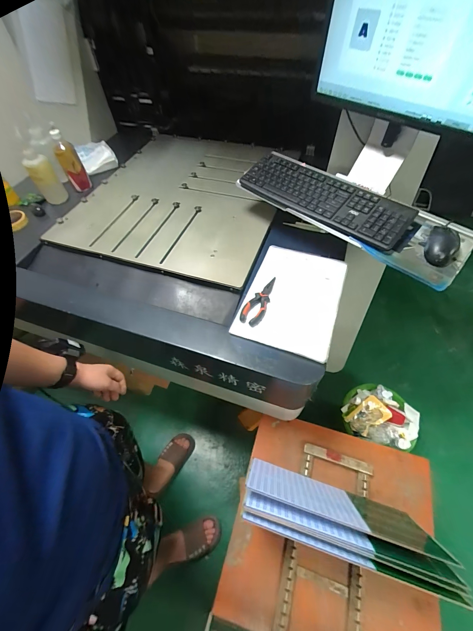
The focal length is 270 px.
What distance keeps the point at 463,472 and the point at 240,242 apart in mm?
1364

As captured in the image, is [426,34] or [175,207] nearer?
[426,34]

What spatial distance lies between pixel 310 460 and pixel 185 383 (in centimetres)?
41.6

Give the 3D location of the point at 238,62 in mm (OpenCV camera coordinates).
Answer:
(12, -1205, 1275)

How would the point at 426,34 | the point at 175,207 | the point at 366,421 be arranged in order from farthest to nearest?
the point at 366,421
the point at 175,207
the point at 426,34

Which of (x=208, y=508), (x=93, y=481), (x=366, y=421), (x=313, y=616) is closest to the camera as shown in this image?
(x=93, y=481)

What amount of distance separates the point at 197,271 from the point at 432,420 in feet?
4.398

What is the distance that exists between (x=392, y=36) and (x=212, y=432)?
4.743 feet

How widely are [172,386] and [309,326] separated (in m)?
1.031

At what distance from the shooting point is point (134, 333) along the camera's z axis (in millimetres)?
630

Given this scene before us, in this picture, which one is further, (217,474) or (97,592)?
(217,474)

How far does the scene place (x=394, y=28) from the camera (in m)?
0.511

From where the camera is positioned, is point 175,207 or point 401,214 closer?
point 401,214

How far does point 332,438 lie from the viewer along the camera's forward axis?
0.783 meters

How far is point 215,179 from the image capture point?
0.988 metres

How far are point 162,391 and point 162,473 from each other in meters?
0.403

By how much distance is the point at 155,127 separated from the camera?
126.0cm

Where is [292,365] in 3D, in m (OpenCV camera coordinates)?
(0.116, 0.104, 0.561)

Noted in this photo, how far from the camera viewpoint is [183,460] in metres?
1.237

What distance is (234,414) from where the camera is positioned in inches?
54.01

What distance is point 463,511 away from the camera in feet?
3.570

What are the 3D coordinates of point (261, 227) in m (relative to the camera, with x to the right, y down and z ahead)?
(0.076, -0.269, 0.814)

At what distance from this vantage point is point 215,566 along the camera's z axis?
1031 millimetres
